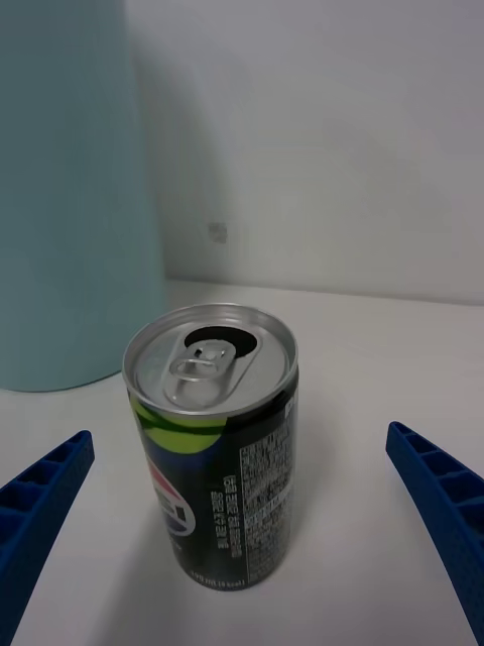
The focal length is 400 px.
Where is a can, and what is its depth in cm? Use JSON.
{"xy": [217, 444], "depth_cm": 10.4}
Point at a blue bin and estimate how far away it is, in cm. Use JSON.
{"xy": [72, 201], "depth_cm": 20.2}
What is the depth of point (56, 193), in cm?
19.6
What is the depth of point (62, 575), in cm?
16.3
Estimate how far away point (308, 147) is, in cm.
28.8
